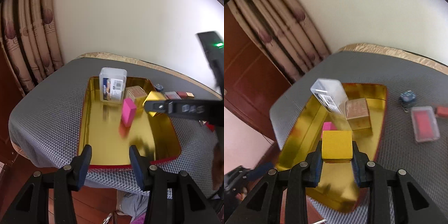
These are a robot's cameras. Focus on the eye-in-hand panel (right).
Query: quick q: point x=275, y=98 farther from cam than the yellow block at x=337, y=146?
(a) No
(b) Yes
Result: (b) Yes
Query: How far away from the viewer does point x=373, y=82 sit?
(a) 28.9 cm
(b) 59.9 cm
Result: (a) 28.9 cm
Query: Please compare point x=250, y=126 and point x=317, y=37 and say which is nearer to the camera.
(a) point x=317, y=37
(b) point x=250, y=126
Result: (a) point x=317, y=37
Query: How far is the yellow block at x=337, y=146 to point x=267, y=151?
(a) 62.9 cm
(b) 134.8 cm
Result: (b) 134.8 cm
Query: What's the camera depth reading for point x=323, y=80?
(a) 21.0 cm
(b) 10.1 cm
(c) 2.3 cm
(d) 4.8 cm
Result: (a) 21.0 cm
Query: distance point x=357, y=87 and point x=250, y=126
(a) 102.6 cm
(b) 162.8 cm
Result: (a) 102.6 cm
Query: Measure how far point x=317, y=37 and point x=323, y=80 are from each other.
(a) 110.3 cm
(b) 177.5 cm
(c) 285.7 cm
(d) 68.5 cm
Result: (d) 68.5 cm
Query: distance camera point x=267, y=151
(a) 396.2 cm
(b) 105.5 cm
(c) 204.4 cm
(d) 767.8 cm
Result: (b) 105.5 cm
